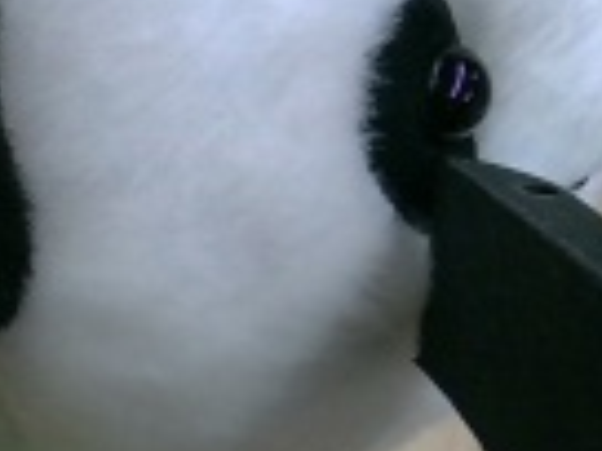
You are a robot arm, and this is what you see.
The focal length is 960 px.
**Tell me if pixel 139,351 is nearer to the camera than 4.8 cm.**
no

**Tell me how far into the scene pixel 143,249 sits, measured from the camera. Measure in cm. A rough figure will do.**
9 cm

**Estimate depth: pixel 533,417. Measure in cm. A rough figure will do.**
9 cm

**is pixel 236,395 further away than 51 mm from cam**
yes

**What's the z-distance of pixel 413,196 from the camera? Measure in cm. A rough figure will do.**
10 cm

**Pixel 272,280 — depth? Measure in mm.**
102 mm

